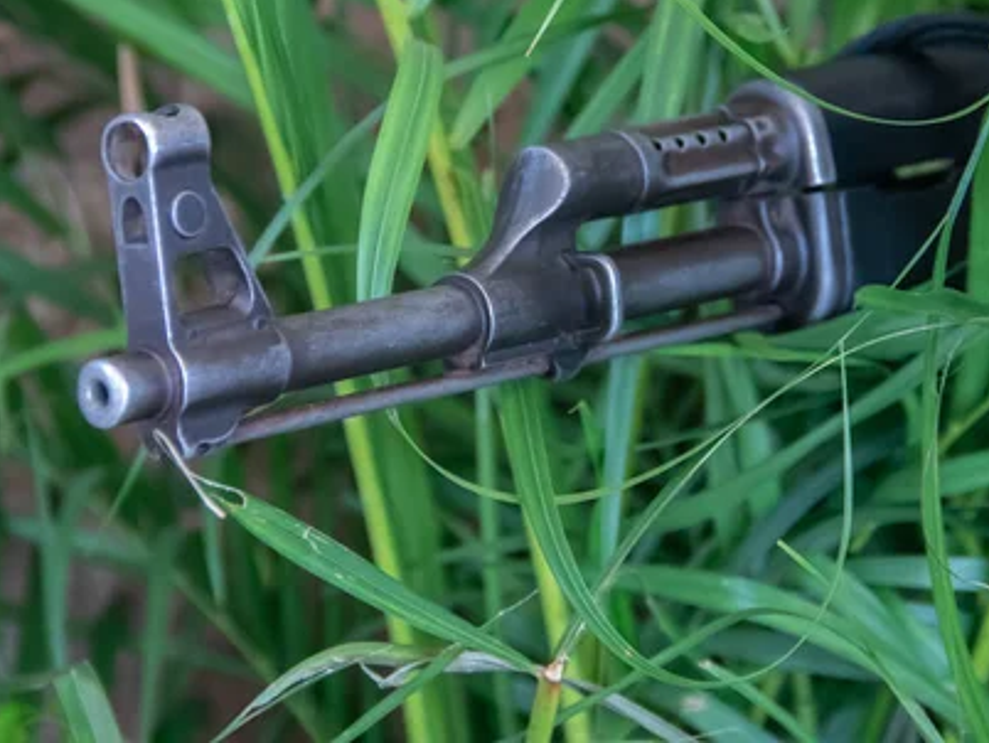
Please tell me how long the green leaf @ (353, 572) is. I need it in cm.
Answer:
10.0 cm.
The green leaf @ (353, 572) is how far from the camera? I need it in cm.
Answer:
63.6 cm.
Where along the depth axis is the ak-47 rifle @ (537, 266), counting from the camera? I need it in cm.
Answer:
64.6 cm.
